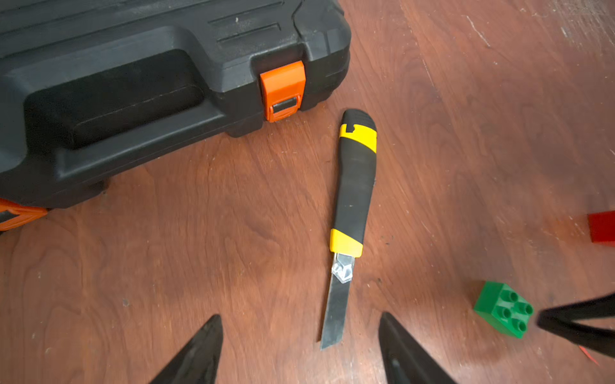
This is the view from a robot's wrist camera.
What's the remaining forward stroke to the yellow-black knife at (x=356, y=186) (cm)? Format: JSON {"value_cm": 12.5}
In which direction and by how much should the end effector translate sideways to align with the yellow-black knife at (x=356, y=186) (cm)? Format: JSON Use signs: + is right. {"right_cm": 5.0}
